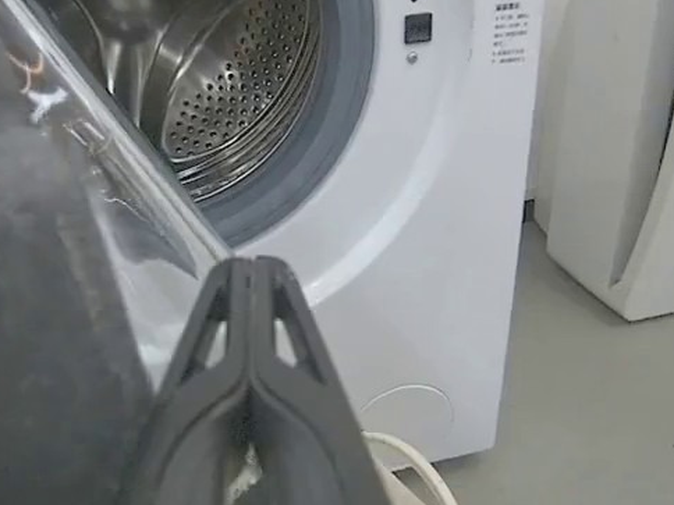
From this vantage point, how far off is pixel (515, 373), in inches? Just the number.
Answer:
36.2
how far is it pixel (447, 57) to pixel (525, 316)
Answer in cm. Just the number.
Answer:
57.2
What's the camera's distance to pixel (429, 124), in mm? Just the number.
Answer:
571
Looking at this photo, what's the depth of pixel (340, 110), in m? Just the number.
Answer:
0.544
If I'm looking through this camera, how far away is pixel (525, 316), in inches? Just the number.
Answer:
40.5
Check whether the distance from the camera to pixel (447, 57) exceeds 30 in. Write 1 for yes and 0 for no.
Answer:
0
